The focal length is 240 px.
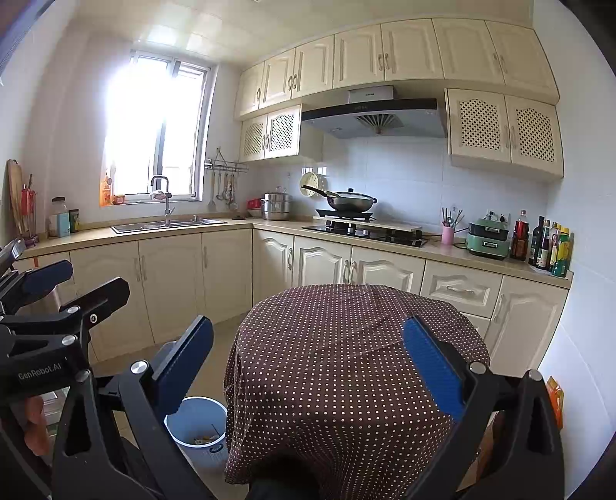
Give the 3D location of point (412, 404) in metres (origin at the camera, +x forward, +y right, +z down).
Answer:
(0.269, 0.156, 0.225)

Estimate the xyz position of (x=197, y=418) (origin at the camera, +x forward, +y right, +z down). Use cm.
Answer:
(70.0, -43.2, 66.7)

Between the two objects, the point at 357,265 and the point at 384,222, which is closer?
the point at 357,265

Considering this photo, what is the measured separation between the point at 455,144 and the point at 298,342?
4.327ft

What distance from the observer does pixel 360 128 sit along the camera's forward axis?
59.57 inches

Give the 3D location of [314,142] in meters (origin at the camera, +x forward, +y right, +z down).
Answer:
(1.844, 0.068, -0.905)

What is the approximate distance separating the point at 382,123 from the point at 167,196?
1610 mm

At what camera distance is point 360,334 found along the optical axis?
0.48 meters

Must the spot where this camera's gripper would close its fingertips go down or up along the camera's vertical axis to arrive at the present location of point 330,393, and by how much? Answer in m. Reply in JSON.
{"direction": "down", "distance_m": 0.174}

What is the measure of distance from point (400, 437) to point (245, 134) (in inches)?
95.94

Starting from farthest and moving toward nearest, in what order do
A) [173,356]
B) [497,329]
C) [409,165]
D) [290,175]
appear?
1. [290,175]
2. [409,165]
3. [497,329]
4. [173,356]

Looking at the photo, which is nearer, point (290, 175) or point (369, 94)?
point (369, 94)

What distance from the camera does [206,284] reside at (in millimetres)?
1492

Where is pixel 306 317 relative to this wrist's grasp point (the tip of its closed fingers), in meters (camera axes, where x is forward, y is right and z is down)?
(0.419, 0.000, 0.122)

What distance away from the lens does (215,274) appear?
153.6cm

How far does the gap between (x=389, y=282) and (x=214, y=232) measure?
3.656 feet

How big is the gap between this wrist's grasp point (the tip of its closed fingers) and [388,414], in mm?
254

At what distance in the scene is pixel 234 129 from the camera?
6.662ft

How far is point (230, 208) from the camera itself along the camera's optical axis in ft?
7.18

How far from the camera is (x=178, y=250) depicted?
50.51 inches

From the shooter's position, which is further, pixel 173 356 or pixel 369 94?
pixel 369 94

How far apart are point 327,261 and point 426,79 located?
49.90 inches

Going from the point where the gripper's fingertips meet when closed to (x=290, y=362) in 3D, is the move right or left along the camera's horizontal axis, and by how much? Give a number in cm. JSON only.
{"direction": "left", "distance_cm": 2.8}

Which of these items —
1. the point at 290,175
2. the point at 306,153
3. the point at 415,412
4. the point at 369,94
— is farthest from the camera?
the point at 290,175

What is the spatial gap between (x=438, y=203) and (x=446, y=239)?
0.949ft

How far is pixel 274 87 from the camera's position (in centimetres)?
164.5

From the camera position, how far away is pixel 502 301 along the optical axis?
2.661 ft
